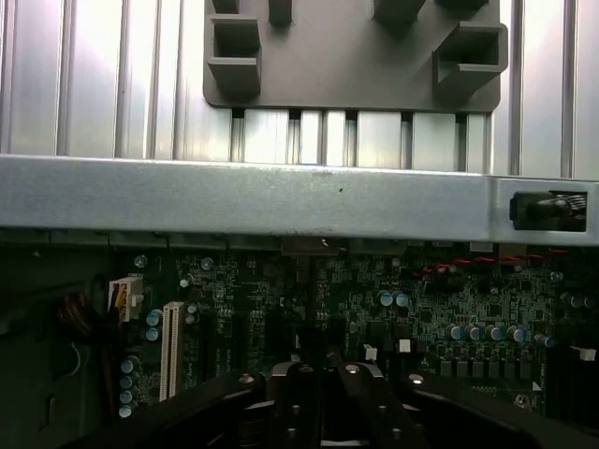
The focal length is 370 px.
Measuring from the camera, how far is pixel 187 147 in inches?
10.07

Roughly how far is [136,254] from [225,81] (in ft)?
0.410

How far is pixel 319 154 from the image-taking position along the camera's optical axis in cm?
26.0

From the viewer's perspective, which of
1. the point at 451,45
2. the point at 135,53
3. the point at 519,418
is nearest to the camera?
the point at 519,418

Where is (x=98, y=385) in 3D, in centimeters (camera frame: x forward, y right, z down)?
(21.8, -11.9, 9.4)

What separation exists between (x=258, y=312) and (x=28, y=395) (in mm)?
121

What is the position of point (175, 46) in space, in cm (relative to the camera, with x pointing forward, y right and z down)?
(25.8, -8.7, -12.9)

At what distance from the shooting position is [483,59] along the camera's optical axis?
0.763 feet

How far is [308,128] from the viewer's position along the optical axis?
0.259 meters

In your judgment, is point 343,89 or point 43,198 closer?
point 43,198

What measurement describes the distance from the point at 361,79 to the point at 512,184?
0.628 feet

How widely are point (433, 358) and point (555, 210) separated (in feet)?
0.571

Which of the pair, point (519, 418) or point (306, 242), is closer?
point (519, 418)

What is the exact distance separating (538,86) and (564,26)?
0.050m

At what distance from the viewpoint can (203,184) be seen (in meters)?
0.086

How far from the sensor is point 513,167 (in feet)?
0.864

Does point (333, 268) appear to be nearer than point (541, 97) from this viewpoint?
Yes

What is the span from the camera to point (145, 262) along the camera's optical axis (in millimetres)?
232

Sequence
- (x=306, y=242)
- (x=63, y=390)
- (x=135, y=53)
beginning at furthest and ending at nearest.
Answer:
(x=135, y=53), (x=63, y=390), (x=306, y=242)

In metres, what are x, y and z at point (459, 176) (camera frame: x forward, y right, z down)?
(0.088, 0.039, -0.013)

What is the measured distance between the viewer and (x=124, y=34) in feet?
0.843

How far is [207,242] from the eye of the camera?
0.126m

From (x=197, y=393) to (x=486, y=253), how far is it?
18.7cm
